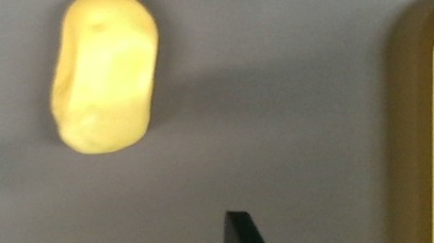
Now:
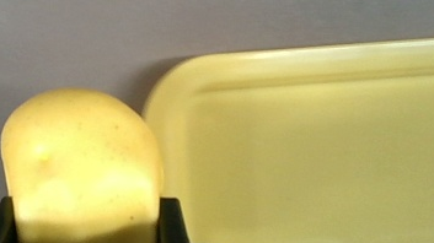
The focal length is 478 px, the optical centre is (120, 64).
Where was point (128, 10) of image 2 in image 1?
out of view
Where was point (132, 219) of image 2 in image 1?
out of view
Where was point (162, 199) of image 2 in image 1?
on the gripper
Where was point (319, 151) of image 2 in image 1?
out of view
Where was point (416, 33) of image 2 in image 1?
out of view
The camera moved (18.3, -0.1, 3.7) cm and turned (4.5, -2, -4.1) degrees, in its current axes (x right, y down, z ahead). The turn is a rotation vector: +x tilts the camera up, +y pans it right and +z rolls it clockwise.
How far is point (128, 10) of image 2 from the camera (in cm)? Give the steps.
Match in image 1: out of view, so can't triangulate
Estimated depth ≈ 25.5 cm
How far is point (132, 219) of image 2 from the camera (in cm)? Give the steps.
Match in image 1: out of view, so can't triangulate
Estimated depth ≈ 13.7 cm
